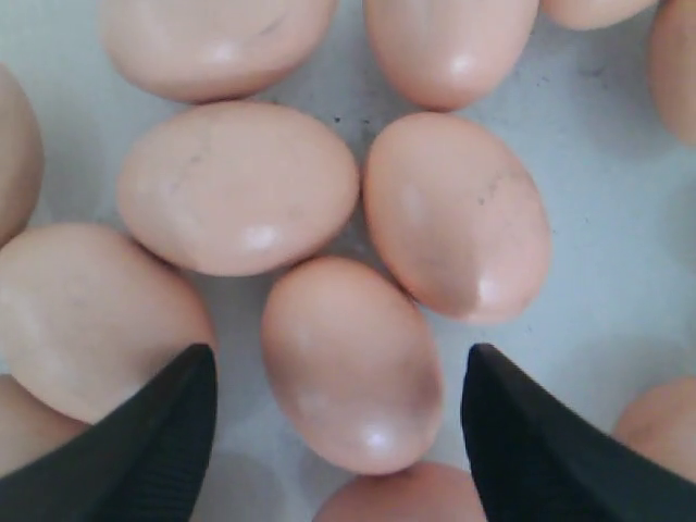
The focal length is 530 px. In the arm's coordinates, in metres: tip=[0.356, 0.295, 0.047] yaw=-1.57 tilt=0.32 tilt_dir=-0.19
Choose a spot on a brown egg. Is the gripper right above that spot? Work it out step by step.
Brown egg: pixel (351, 353)
Going straight down, the gripper lands at: (342, 377)
Offset right in the image ≈ 0.002 m
Offset up in the image ≈ 0.005 m
Image right, in the arm's axes = (cos(yaw), sin(yaw)) = (cos(-1.57), sin(-1.57)) = (0.001, -1.000)
Image up, in the arm's axes = (-sin(yaw), cos(yaw)) = (1.000, 0.001)
Move = offset right · image right + offset up · image up = 0.002 · (0.001, -1.000) + 0.005 · (1.000, 0.001) = (0.005, -0.002) m
Target = tip + move = (0.356, 0.295) + (0.005, -0.002) = (0.361, 0.293) m
Distance to move = √(0.005² + (-0.002)²) = 0.005 m
Lined up (within 0.02 m)? 0.005 < 0.02, so yes
